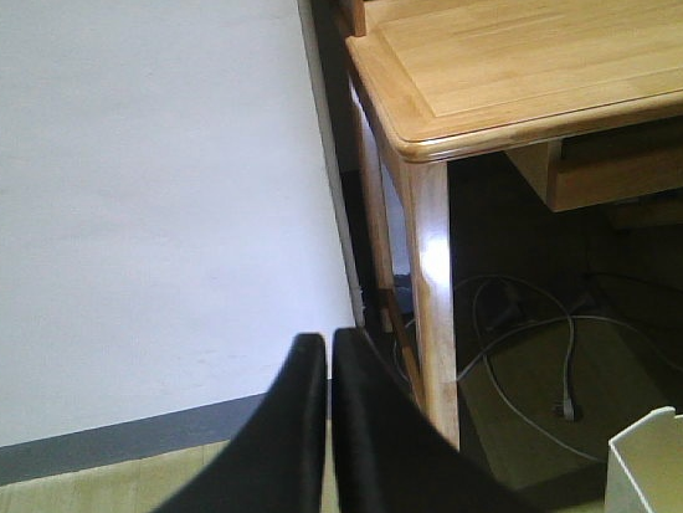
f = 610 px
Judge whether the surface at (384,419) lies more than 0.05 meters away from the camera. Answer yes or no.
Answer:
Yes.
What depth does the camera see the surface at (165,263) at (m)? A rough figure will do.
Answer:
0.95 meters.
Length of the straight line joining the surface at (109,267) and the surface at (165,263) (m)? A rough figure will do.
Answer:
0.08 meters.
